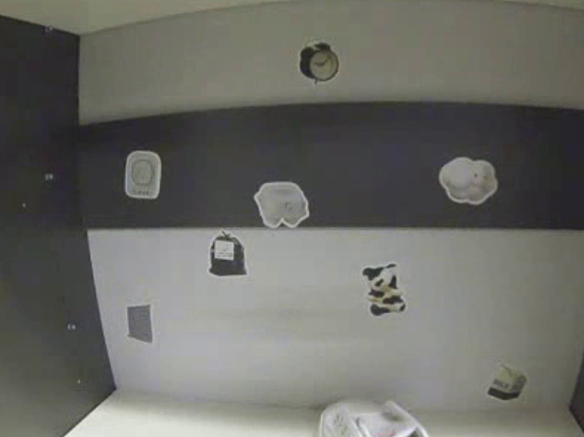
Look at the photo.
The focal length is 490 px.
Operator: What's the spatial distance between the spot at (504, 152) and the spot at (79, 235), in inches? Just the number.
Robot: 15.9
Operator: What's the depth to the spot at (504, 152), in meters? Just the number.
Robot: 0.362
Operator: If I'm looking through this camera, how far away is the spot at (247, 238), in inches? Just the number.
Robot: 16.6
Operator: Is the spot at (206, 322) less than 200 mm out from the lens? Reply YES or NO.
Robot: NO.
